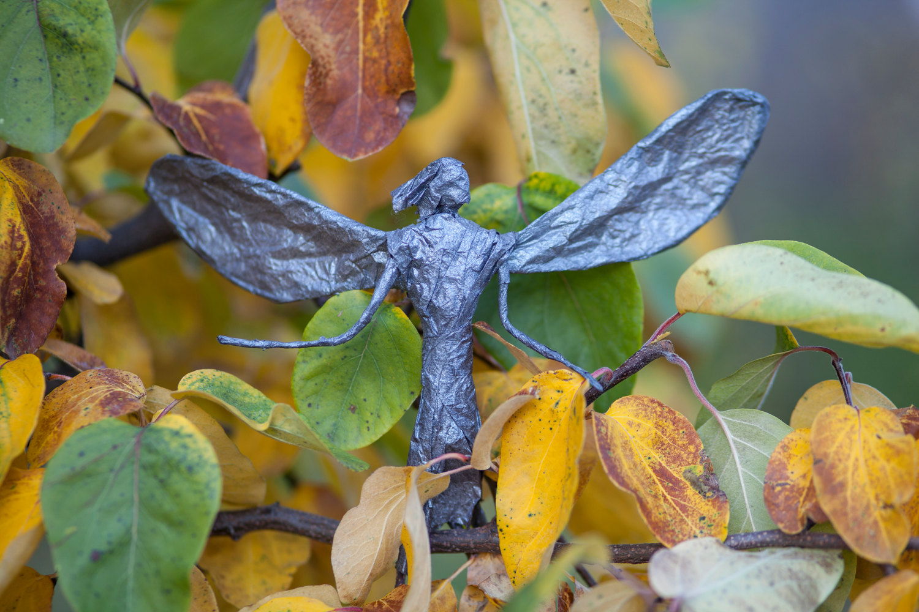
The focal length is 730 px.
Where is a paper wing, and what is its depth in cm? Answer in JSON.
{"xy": [650, 190], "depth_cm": 24.1}
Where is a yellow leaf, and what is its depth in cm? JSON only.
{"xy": [540, 470], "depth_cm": 20.2}
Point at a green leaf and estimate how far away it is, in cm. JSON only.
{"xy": [559, 297], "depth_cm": 26.4}
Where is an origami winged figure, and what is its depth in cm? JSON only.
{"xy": [459, 246], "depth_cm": 22.2}
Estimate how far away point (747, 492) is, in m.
0.212
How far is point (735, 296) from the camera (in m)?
0.190
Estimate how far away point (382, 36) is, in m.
0.243
